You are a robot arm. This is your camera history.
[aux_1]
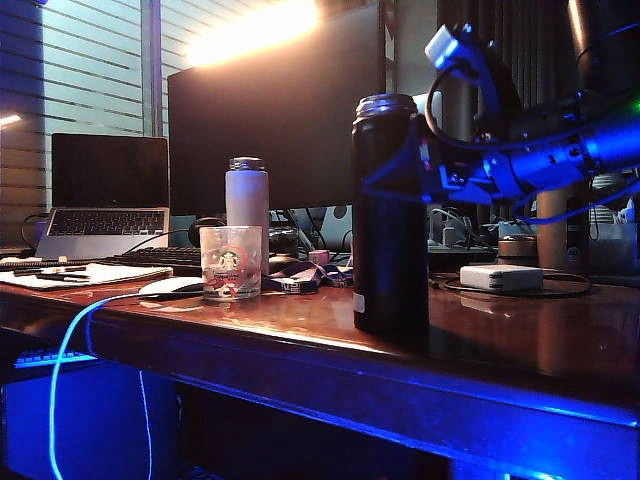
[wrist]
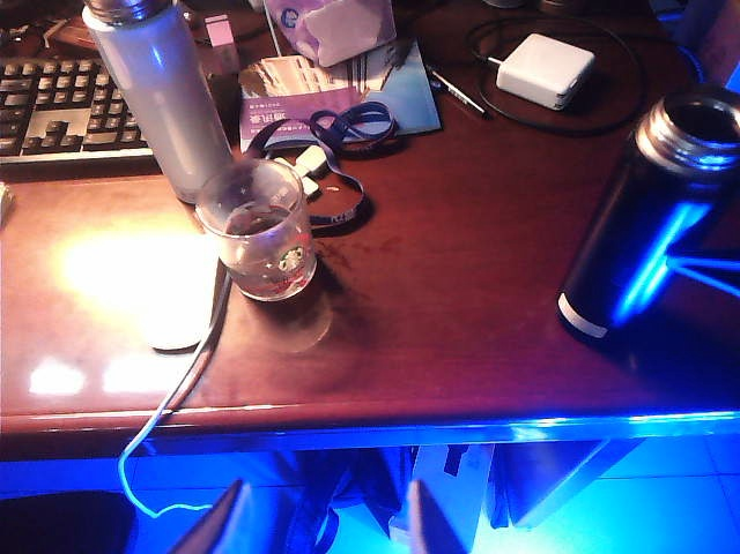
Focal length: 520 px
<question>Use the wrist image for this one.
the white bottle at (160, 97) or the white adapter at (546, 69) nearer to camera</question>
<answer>The white bottle</answer>
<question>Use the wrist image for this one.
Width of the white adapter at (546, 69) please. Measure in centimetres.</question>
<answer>8 cm</answer>
